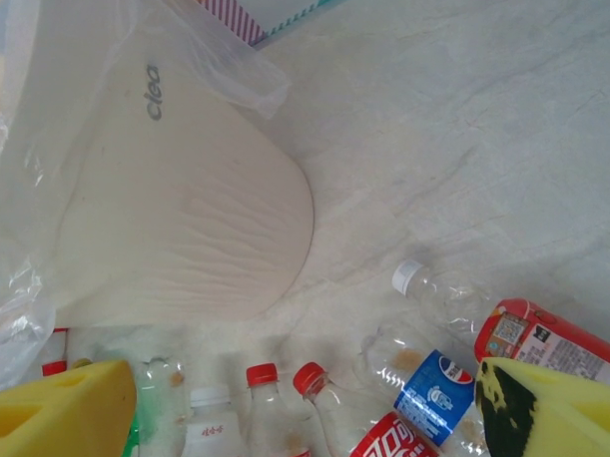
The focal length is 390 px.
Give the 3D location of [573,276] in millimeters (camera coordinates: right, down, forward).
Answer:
(206, 37, 301)

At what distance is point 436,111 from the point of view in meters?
0.389

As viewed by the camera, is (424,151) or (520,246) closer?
(520,246)

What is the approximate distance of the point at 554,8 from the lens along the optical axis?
0.355m

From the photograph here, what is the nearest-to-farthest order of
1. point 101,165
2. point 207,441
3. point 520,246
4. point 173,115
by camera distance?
point 101,165 → point 173,115 → point 520,246 → point 207,441

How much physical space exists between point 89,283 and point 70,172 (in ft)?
0.241

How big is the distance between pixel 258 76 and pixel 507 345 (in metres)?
0.268

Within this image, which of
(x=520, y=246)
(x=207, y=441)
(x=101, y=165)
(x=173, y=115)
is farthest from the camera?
(x=207, y=441)

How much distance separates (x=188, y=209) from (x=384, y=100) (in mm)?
258

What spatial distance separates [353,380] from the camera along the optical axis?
0.366 metres

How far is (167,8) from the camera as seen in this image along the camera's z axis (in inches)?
9.98

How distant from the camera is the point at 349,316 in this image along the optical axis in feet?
1.265

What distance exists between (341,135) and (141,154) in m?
0.259

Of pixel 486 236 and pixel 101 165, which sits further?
pixel 486 236

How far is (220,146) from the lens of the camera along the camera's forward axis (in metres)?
0.295

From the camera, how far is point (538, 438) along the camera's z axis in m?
0.070

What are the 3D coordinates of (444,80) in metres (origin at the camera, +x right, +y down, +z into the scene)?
(0.139, -0.148, 0.392)

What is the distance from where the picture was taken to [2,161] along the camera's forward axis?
167mm

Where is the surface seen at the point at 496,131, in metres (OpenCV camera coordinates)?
(0.173, -0.088, 0.355)

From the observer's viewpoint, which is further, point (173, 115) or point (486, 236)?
point (486, 236)

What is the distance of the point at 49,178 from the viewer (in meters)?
0.184

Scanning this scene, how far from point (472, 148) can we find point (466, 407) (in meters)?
0.223

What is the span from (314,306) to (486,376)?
1.061ft
